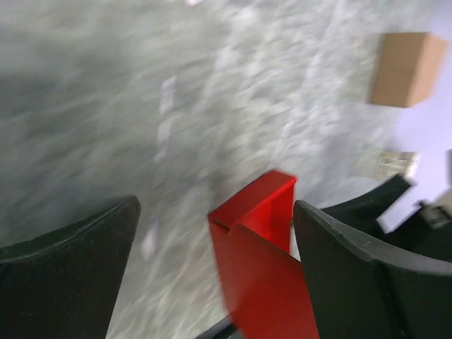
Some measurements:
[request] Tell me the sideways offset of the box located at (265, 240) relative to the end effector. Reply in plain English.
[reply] Best guess: 31 millimeters right.
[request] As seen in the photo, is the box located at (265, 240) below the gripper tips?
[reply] Yes.
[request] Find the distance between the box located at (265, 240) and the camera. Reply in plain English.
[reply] The camera is 176 millimeters from the box located at (265, 240).
